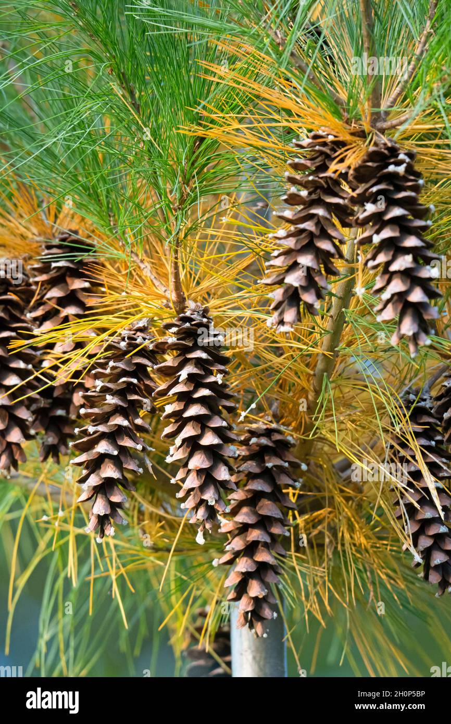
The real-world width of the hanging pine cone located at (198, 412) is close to 0.04 metres.
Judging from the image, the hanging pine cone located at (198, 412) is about 0.14 metres long.
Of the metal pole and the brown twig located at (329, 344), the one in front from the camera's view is the brown twig.
